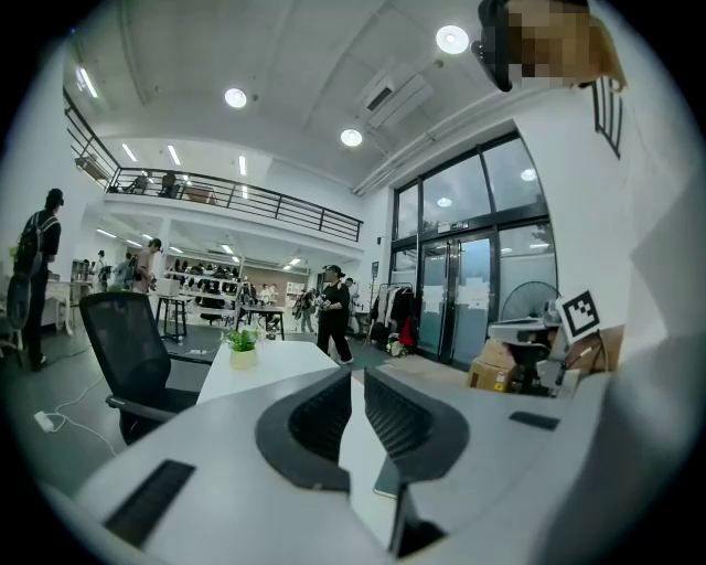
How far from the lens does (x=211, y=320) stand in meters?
3.430

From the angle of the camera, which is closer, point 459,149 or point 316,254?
point 459,149

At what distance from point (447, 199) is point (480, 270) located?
172.7 centimetres

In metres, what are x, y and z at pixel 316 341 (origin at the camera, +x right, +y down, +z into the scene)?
(-0.903, 1.380, 3.737)

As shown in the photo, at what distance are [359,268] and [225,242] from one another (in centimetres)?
407.5

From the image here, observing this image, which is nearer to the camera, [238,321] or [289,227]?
[238,321]

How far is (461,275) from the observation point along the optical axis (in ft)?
8.979

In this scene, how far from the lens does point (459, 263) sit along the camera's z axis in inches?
109.98

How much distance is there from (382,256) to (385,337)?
6.456 ft

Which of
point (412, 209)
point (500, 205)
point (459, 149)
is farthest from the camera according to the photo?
point (412, 209)

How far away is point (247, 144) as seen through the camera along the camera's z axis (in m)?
3.086

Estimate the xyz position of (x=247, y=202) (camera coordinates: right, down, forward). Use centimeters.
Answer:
(-267.9, -202.6, 351.8)

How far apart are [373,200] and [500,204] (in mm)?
3391

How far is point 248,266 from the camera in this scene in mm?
5355

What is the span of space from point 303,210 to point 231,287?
280.4 cm

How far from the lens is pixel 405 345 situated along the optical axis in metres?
3.120

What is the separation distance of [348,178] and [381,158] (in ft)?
3.707

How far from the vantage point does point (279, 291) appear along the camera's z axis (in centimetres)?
575.5

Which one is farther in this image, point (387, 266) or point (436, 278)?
point (387, 266)

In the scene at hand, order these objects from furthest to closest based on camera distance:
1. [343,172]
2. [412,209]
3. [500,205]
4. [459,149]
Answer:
[343,172] > [412,209] > [459,149] > [500,205]

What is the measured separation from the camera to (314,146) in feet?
12.533

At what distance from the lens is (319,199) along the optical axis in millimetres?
4387

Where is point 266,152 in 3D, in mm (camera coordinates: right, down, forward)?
(-2289, -3395, 3373)
